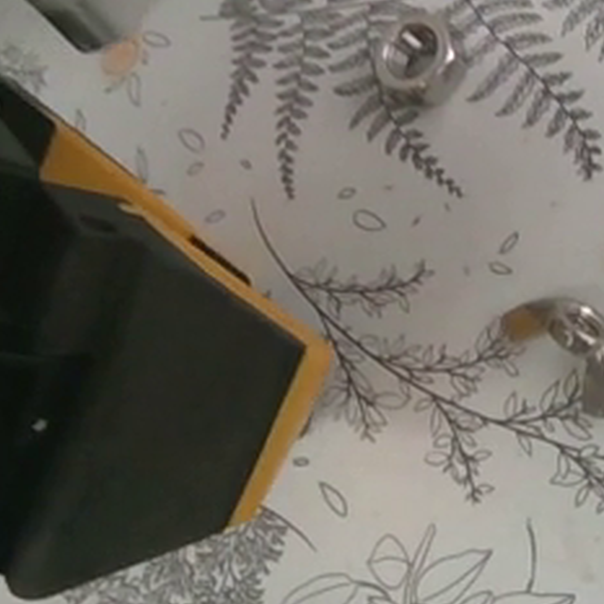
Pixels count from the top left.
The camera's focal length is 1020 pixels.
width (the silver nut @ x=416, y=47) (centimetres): 2.0
